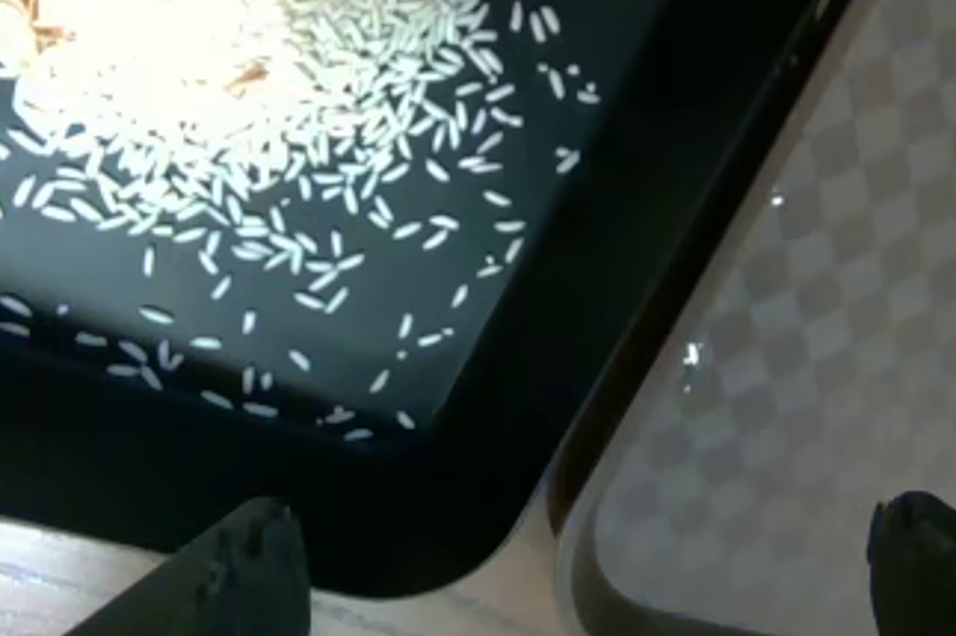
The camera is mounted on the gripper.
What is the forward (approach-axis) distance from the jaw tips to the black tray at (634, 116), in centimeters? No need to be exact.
13

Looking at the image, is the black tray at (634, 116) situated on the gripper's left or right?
right

